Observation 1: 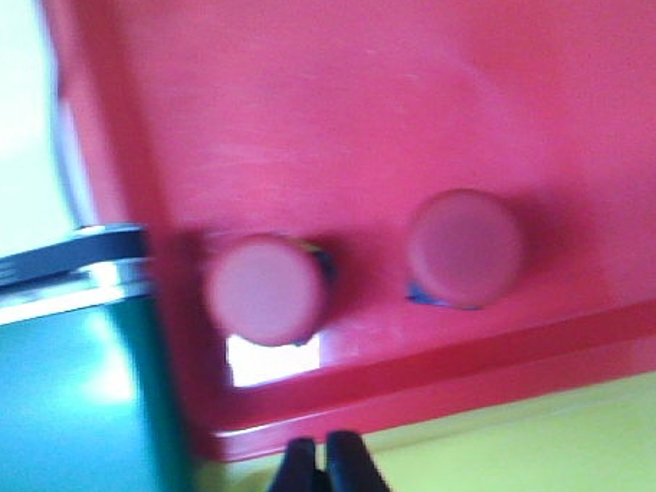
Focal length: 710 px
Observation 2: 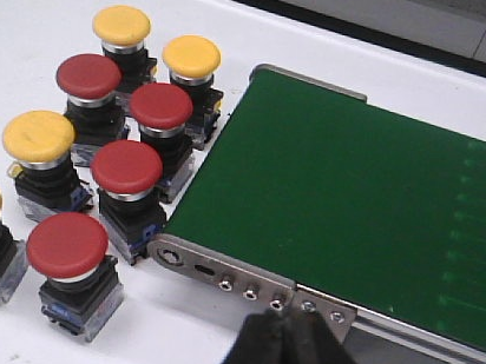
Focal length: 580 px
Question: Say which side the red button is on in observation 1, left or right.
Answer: right

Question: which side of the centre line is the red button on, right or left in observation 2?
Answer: left

